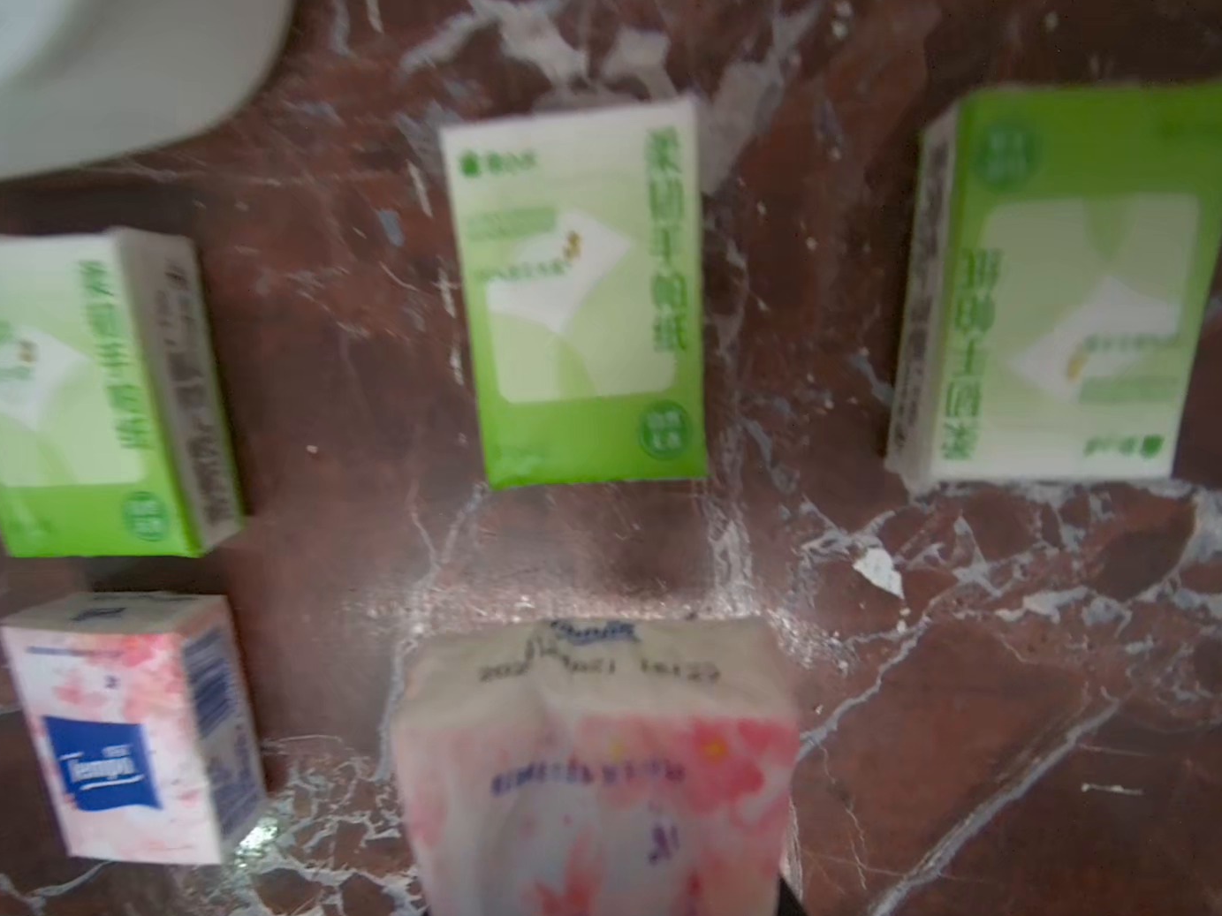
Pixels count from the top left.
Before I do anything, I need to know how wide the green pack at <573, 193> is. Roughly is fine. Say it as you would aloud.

Five centimetres.

